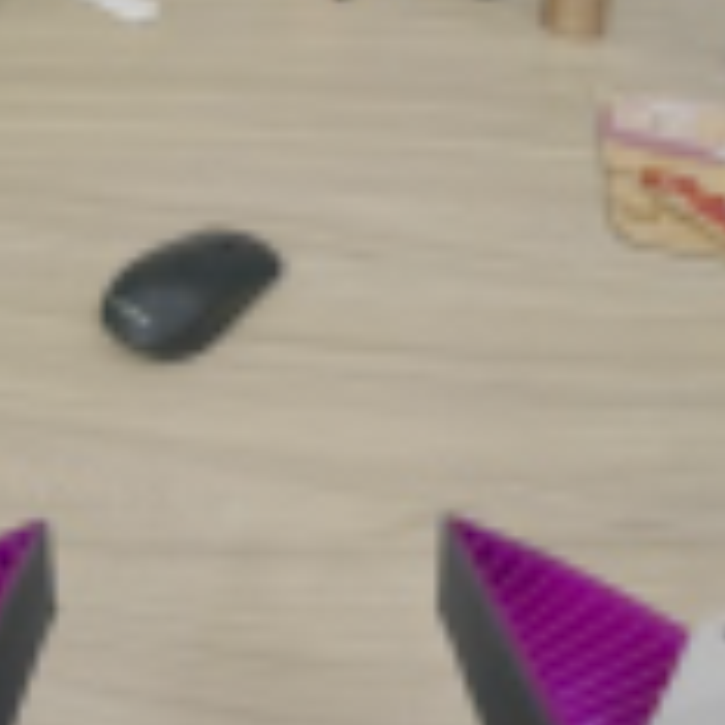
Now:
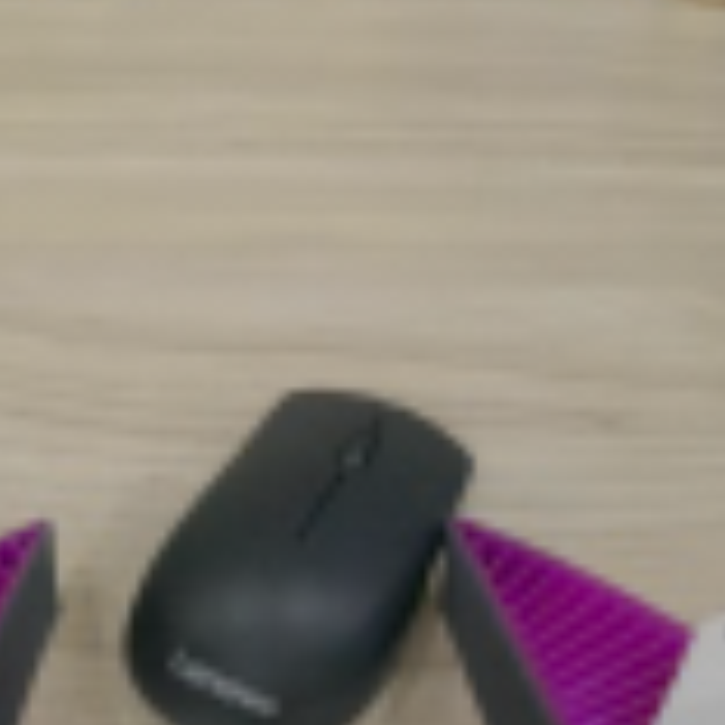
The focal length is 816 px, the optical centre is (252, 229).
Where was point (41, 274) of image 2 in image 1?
[93, 179]
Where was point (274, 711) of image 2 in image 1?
[155, 326]
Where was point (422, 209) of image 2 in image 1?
[301, 157]
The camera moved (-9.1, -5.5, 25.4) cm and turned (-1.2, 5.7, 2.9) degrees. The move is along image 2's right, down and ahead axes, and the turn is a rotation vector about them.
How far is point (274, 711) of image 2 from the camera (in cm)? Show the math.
Same point in image 1: (155, 326)
Lens distortion: too large to triangulate
Depth by eye ≈ 14.5 cm
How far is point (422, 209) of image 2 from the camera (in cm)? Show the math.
Same point in image 1: (301, 157)
Lens distortion: small
Corrected for the turn = (301, 157) rotated by (1.2, -5.7, -2.9) degrees = (216, 139)
Disparity in x = 216 - 422 = -206 px
Pixels from centre = 216 - 252 = -36 px
Depth = (focal length · move right - pixels from centre · move ahead) / disparity = (816 · (-9.1) - (-36) · 25.4) / (-206) = (-7425.6 - (-914.4)) / (-206) = -6511.2 / (-206) = 31.6 cm
